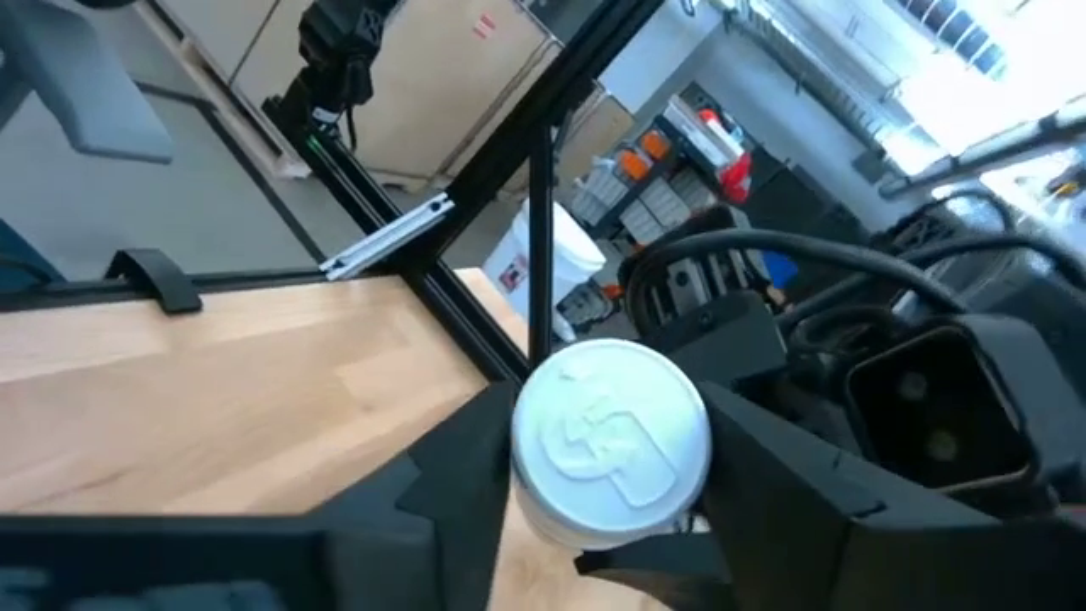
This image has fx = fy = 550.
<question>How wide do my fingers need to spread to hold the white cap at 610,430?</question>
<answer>~3.3 centimeters</answer>
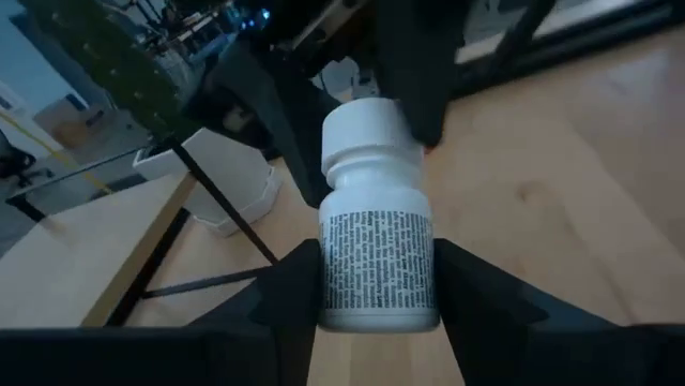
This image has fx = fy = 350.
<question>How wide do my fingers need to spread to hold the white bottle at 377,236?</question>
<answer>~3.2 centimeters</answer>
